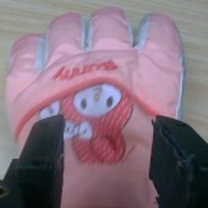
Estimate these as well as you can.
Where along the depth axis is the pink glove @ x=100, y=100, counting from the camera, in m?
~0.15 m
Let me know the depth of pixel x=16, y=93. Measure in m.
~0.17 m
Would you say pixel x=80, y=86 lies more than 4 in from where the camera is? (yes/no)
yes
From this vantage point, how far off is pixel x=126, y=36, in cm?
~18 cm
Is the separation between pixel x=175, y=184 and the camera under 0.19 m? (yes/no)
yes
